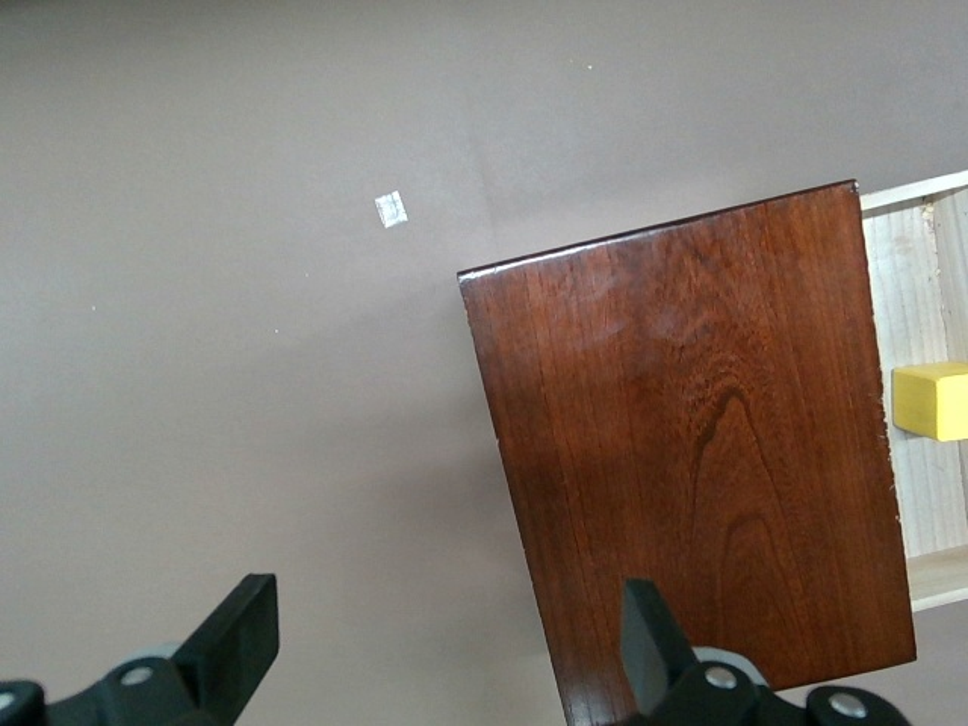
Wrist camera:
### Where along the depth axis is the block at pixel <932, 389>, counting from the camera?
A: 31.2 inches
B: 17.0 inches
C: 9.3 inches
B

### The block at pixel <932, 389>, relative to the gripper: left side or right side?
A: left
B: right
B

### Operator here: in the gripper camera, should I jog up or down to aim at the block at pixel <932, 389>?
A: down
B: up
B

